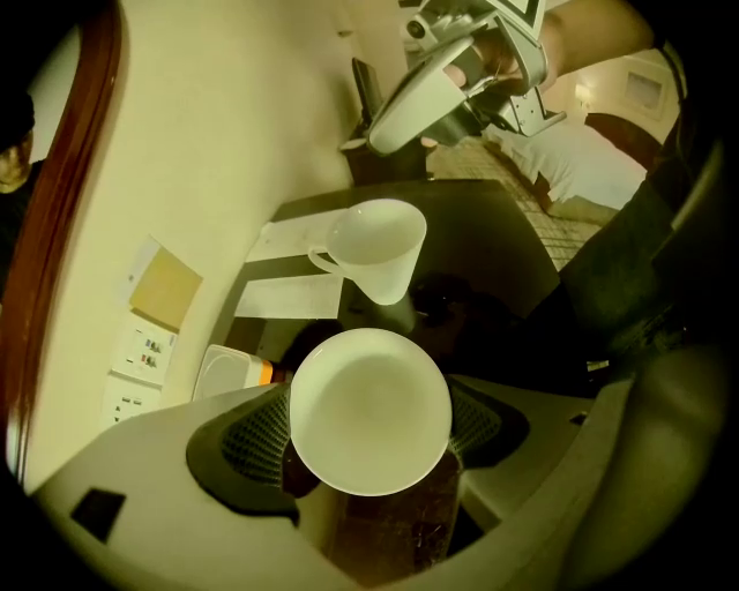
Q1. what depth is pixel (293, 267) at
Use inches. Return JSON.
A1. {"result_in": 10.7}

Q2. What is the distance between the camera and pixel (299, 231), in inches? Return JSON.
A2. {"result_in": 12.6}

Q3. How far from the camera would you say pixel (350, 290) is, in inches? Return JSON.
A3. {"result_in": 9.0}

